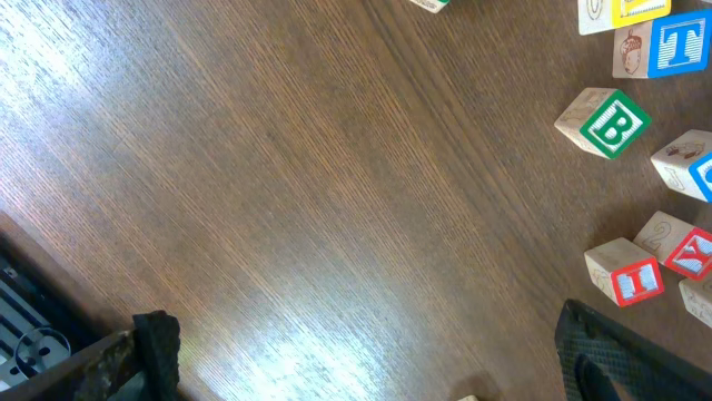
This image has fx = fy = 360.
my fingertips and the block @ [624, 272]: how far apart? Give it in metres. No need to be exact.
0.23m
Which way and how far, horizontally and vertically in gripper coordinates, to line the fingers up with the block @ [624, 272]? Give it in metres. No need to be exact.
0.18m to the right, then 0.08m down
